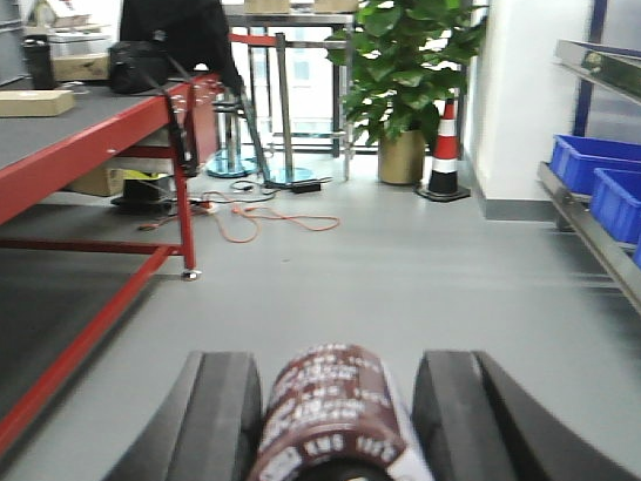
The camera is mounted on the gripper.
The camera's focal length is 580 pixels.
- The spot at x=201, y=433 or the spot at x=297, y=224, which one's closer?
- The spot at x=201, y=433
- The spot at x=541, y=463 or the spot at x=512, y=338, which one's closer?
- The spot at x=541, y=463
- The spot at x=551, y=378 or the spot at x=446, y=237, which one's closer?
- The spot at x=551, y=378
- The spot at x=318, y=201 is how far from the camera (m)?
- 3.03 m
